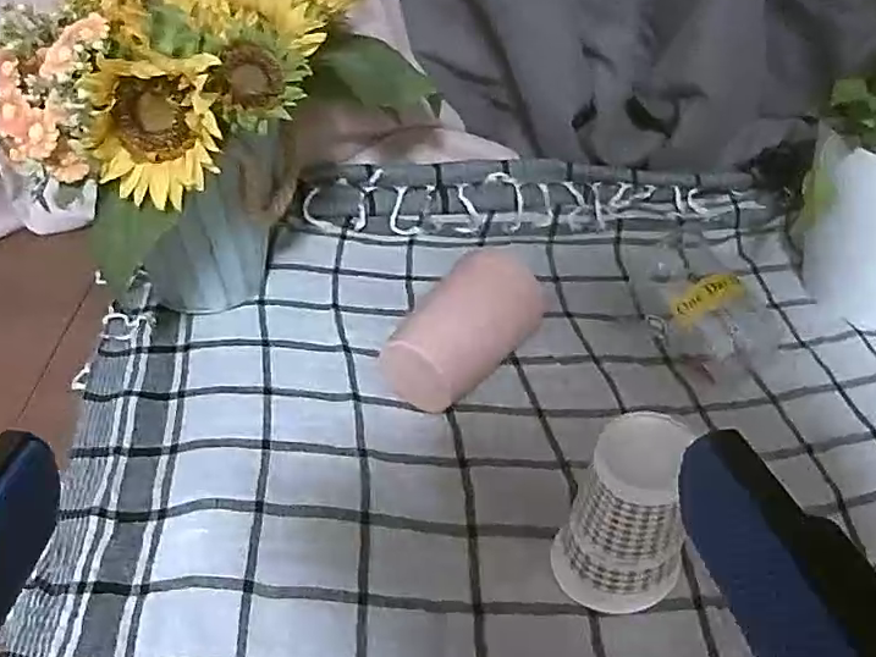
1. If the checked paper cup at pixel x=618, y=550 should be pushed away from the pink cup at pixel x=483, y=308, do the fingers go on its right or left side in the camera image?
left
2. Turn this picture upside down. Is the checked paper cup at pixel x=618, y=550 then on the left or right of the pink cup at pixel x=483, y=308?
left
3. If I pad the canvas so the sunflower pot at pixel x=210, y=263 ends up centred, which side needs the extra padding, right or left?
left
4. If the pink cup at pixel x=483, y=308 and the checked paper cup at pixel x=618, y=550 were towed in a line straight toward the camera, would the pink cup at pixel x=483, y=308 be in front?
no
